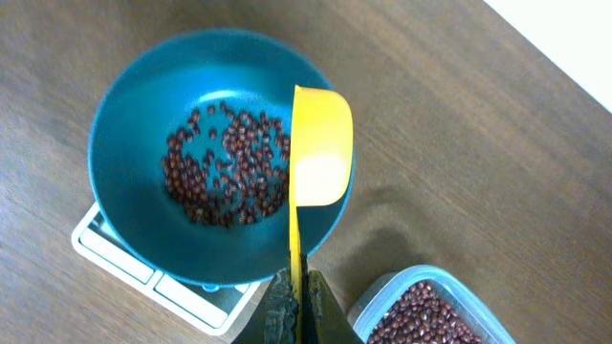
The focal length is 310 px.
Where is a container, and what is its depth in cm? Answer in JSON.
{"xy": [383, 292], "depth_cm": 25.4}
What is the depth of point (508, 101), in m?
0.378
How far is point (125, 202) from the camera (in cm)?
20.6
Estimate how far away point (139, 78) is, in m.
0.204
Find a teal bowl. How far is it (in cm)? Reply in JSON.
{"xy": [213, 66], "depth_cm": 23.7}
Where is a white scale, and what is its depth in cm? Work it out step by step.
Pixel: (208, 310)
Edge pixels: (75, 230), (240, 311)
Span in the image = √((240 − 75)² + (311 − 230)²) = 184 px
Real span ≈ 15.5 cm
Distance = focal length × real span ÷ span in the image = 310 × 15.5 ÷ 184 = 26.1 cm
